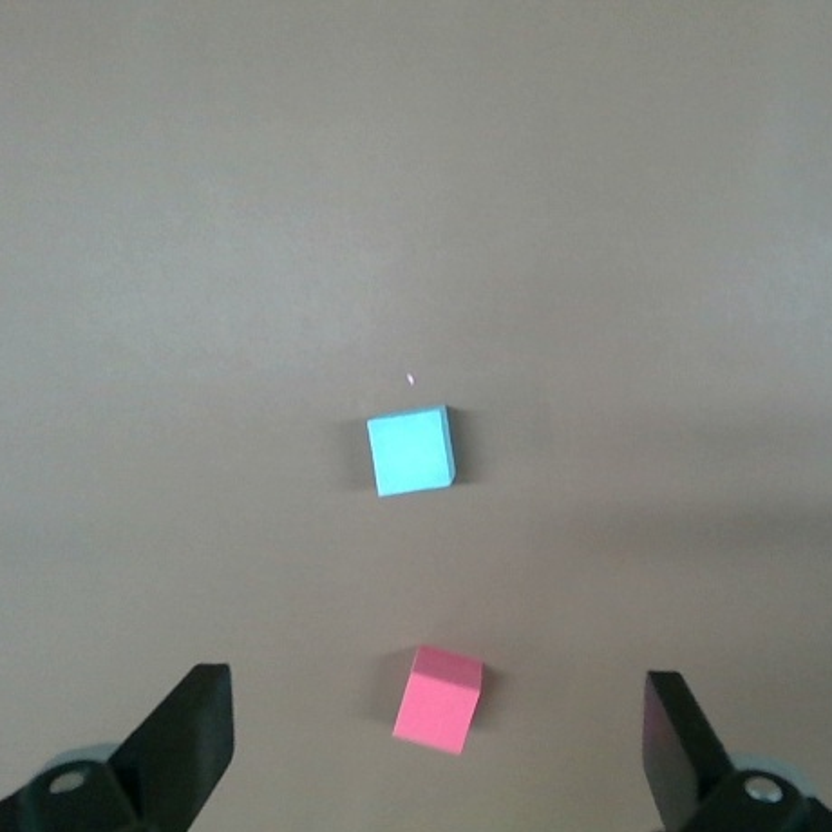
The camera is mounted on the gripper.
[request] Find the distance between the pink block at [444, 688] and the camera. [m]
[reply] approximately 0.593 m
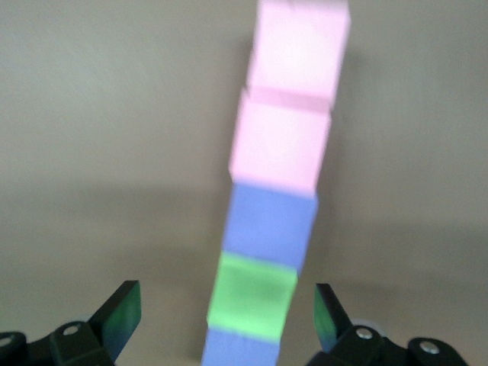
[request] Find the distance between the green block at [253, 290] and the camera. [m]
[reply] approximately 0.223 m
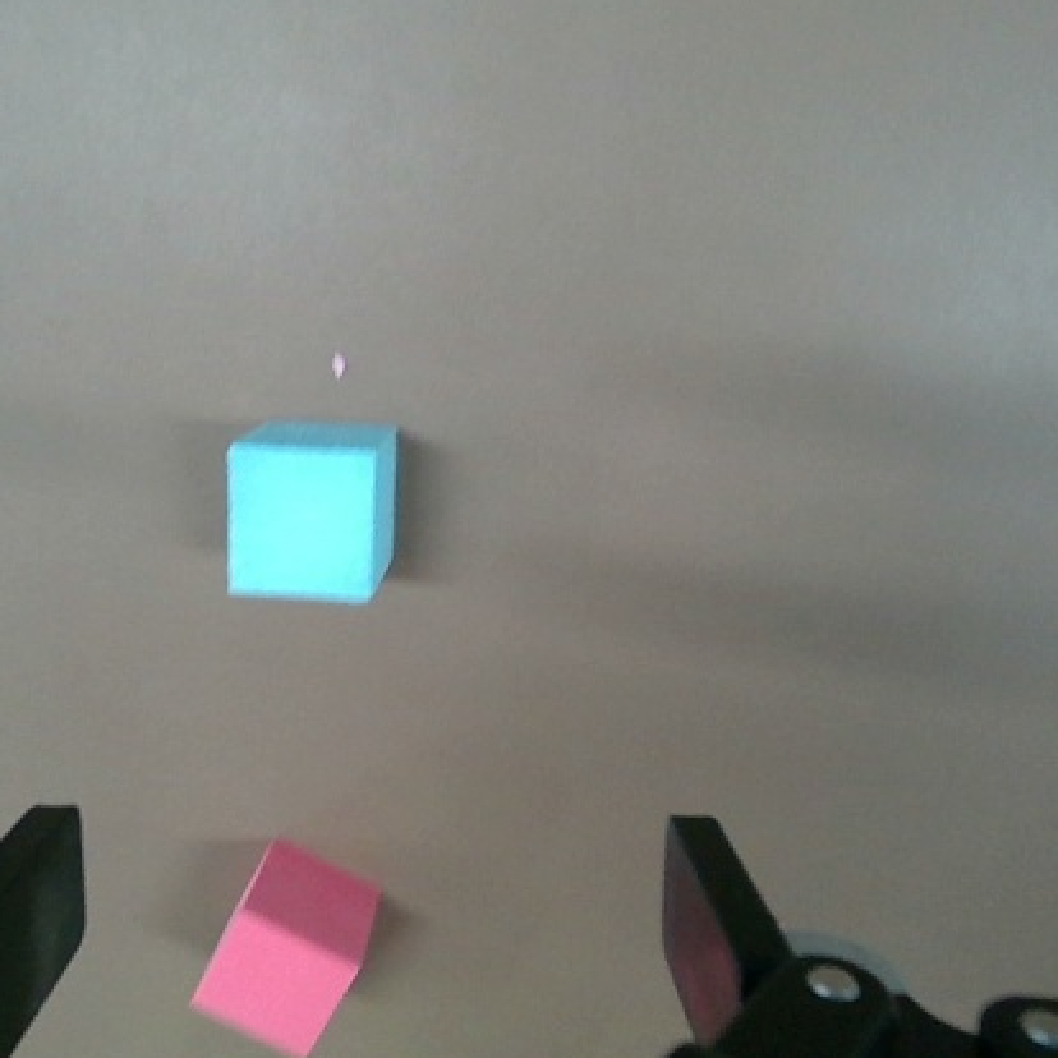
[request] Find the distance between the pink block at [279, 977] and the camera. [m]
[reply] approximately 0.456 m
